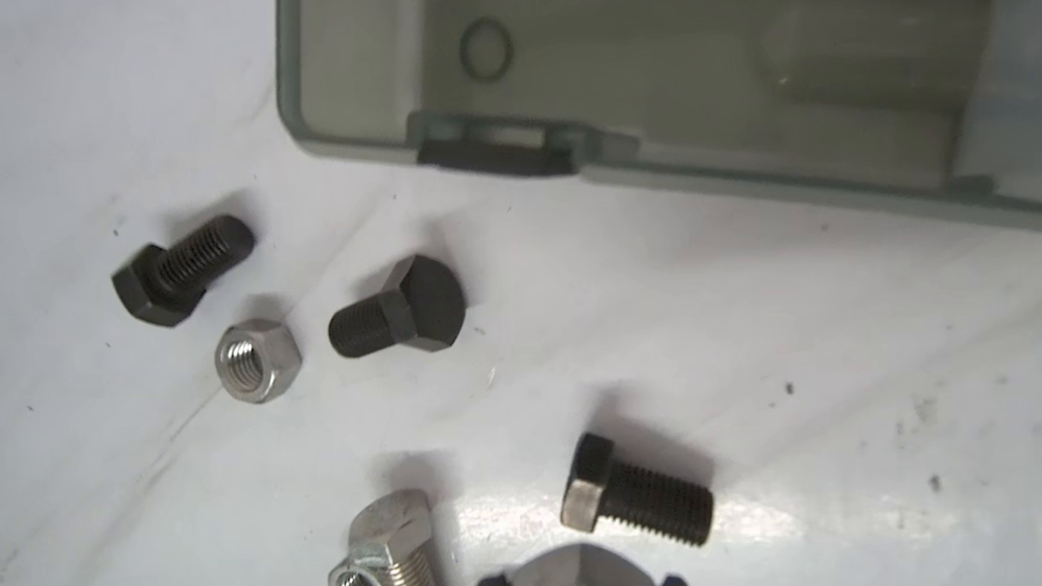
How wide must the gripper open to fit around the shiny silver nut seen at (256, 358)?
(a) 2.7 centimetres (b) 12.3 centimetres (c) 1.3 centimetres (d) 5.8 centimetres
a

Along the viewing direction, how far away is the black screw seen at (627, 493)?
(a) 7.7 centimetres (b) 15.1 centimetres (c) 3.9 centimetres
b

